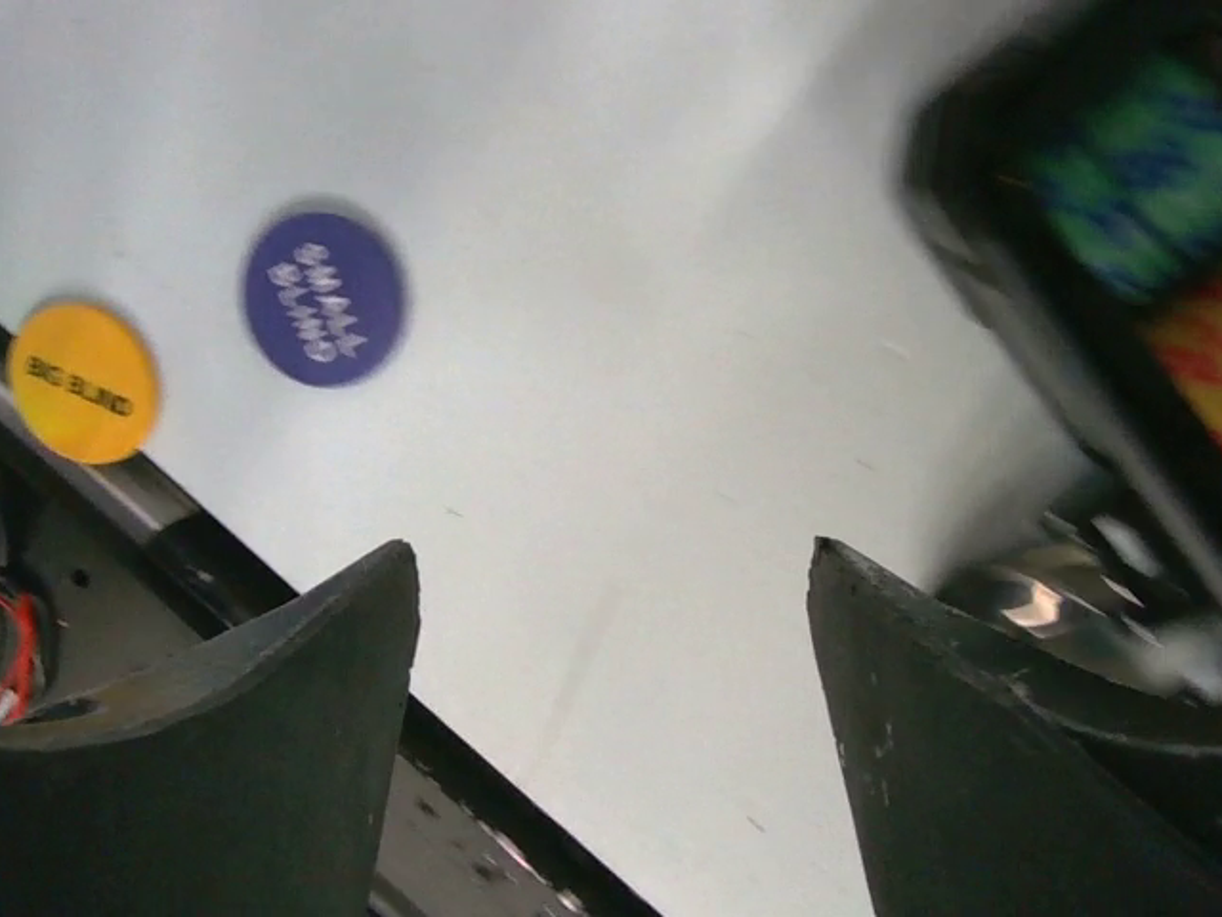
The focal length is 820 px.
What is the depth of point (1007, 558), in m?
0.19
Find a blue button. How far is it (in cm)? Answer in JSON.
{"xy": [323, 297], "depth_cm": 22.5}
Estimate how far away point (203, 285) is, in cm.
23.2
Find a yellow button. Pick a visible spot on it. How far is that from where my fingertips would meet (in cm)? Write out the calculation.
Where the fingertips would meet: at (613, 557), depth ≈ 14.9 cm
Yellow button: at (83, 381), depth ≈ 24.3 cm
Forward = object depth - fingertip depth = 24.3 - 14.9 = 9.4 cm
Right of the fingertips ≈ -15.9 cm
Down from the fingertips ≈ -4.1 cm
Distance = √(forward² + right² + down²) = √(9.4² + (-15.9)² + (-4.1)²) = 18.9 cm
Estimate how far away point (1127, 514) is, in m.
0.16
